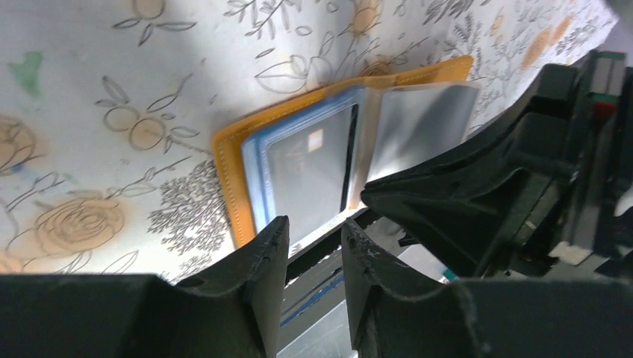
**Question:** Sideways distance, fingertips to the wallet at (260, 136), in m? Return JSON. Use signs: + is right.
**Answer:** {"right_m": -0.02}

